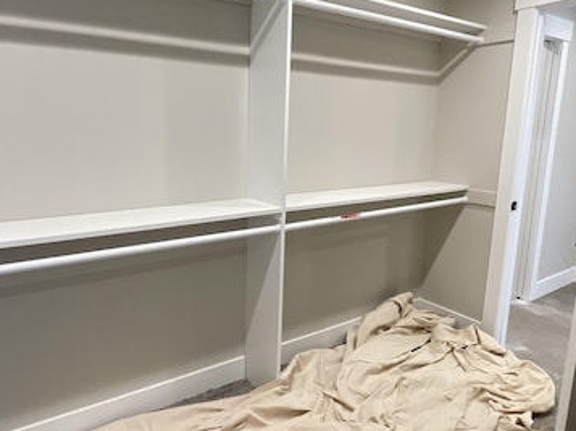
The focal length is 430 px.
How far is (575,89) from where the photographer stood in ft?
12.0

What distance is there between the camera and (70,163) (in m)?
1.58

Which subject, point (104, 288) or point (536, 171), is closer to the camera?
point (104, 288)

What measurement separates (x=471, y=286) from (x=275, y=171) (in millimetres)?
1679

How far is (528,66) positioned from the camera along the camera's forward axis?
2506mm

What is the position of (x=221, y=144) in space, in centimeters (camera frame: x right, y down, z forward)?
(-32, -34, 199)

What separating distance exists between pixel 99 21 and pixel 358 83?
1.46m

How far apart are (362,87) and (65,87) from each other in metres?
1.62

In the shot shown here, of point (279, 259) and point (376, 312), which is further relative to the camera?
point (376, 312)

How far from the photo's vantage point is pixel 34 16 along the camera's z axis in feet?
4.66

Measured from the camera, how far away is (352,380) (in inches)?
88.0

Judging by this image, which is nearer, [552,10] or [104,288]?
[104,288]

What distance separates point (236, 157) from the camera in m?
2.04

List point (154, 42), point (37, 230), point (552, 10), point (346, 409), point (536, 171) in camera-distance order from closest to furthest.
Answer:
point (37, 230) < point (154, 42) < point (346, 409) < point (552, 10) < point (536, 171)

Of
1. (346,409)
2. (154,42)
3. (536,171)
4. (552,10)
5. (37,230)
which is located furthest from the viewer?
(536,171)

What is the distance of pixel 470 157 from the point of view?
2828 millimetres

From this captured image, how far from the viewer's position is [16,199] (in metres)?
1.49

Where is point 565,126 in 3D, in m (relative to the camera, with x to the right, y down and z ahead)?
(2.16, -0.72, 3.68)

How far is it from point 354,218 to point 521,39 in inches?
55.0

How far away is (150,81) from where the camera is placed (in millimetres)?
1728

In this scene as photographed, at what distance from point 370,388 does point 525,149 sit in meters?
1.61

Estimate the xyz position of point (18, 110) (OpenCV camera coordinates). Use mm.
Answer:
(-987, -384, 1441)

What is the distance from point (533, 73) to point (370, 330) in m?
1.71
